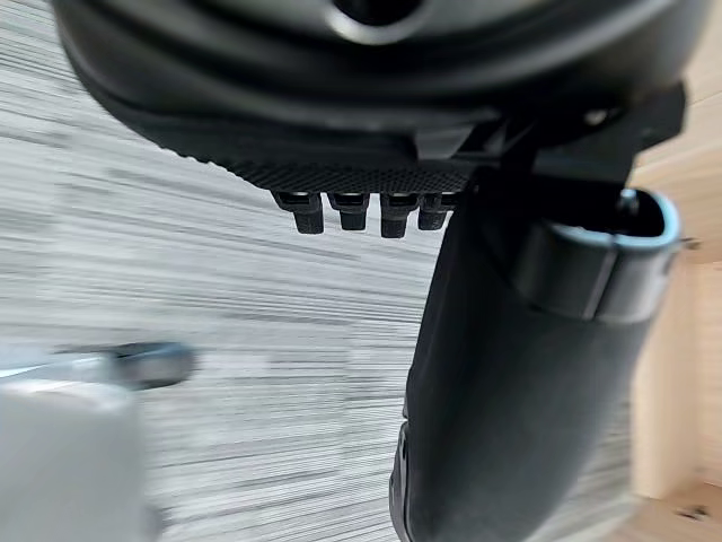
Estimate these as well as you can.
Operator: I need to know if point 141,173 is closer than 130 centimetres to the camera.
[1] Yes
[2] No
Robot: [1]
